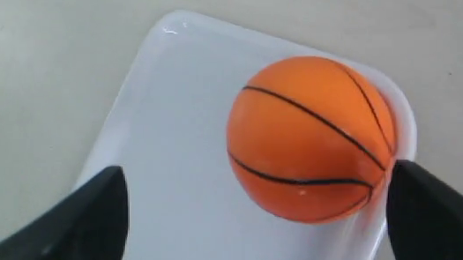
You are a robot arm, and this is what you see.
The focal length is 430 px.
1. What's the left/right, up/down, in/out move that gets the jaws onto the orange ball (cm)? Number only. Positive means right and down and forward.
(1.7, -0.9, 1.5)
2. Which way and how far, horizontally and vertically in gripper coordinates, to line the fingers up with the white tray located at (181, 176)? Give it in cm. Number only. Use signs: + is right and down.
(-4.0, 6.2)
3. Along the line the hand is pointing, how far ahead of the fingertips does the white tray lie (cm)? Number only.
10.3
